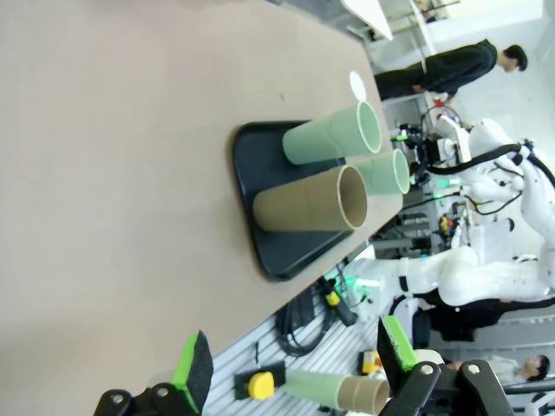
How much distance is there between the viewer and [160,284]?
14.04 inches

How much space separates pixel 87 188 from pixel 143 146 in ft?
0.30

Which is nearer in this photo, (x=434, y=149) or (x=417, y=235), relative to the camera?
(x=434, y=149)

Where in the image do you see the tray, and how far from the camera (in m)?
(270,237), 0.510 m

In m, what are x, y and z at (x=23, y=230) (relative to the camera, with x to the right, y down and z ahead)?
(-0.249, 0.018, 0.239)

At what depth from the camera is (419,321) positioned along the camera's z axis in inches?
86.16

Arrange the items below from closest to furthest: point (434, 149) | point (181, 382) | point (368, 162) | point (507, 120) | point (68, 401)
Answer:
point (181, 382)
point (68, 401)
point (368, 162)
point (434, 149)
point (507, 120)

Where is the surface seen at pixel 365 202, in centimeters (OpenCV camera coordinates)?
(12.6, -1.5, 43.7)

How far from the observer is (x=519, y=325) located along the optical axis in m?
2.84

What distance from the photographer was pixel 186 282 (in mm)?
384

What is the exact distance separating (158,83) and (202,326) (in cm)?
32.9

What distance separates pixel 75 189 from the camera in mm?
287

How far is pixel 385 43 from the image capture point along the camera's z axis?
11.140 feet

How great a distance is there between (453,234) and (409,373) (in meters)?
2.56

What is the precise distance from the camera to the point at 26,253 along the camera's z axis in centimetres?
23.9

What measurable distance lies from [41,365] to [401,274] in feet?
3.00

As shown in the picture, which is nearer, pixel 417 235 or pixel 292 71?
pixel 292 71

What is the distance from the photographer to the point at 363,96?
896 millimetres
